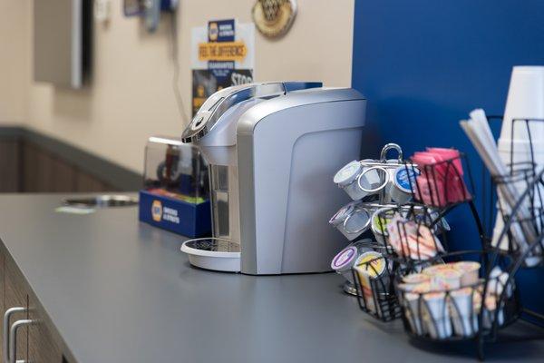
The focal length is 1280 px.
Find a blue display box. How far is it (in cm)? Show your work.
Location: (175, 214)
Endpoints: (140, 204), (210, 225)
Span in the image = √((210 − 140)² + (225 − 204)²) = 73 px
True span ≈ 15.1 cm
Distance = focal length × true span / span in the image = 1280 × 15.1 / 73 = 264.8 cm
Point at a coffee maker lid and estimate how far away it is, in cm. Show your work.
Location: (232, 100)
Endpoints: (181, 134), (321, 83)
Span in the image = √((321 − 181)² + (134 − 83)²) = 149 px
True span ≈ 26.4 cm
Distance = focal length × true span / span in the image = 1280 × 26.4 / 149 = 226.8 cm
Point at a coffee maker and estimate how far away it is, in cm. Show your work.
Location: (274, 174)
Endpoints: (248, 272), (297, 82)
Span in the image = √((297 − 248)² + (272 − 82)²) = 196 px
True span ≈ 34.1 cm
Distance = focal length × true span / span in the image = 1280 × 34.1 / 196 = 222.7 cm
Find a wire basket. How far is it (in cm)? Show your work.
Location: (459, 297)
Endpoints: (401, 306), (515, 289)
Span in the image = √((515 − 401)² + (306 − 289)²) = 115 px
True span ≈ 16.0 cm
Distance = focal length × true span / span in the image = 1280 × 16.0 / 115 = 178.1 cm
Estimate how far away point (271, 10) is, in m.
2.796
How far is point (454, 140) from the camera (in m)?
2.123
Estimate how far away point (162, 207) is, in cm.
266.7
